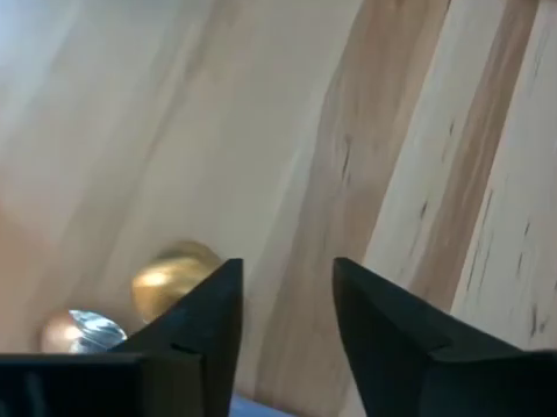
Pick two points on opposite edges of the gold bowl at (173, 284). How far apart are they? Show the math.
True size ≈ 4.1 cm
Edge pixels: (135, 304), (206, 245)
Apparent size = √((206 - 135)² + (304 - 245)²) = 92 px
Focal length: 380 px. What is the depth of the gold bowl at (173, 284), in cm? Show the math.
Depth = focal length · true size / apparent size = 380 · 4.1 / 92 = 16.9 cm
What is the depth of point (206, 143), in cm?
18.5
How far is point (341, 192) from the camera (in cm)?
18.1
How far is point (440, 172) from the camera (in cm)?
18.4
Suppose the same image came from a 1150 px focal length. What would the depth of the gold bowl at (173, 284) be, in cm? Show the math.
Depth = focal length · true size / apparent size = 1150 · 4.1 / 92 = 51.2 cm
